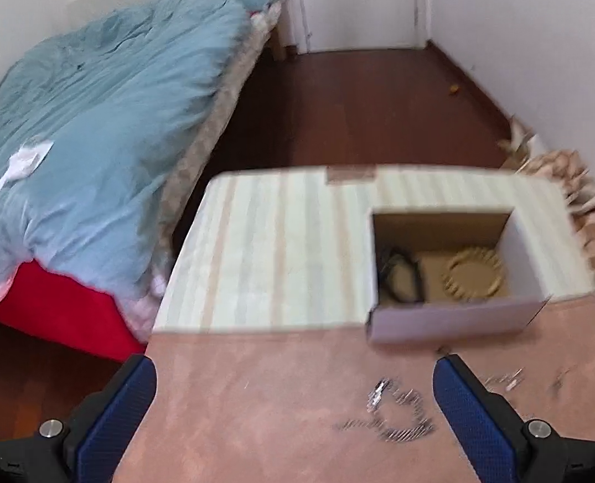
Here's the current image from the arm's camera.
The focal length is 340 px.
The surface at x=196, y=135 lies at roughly 656 mm from the camera.
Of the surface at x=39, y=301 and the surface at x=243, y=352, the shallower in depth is the surface at x=243, y=352.
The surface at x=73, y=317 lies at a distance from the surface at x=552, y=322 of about 769 mm.
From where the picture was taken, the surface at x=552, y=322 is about 307 mm away.
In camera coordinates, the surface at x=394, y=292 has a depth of 360 mm.
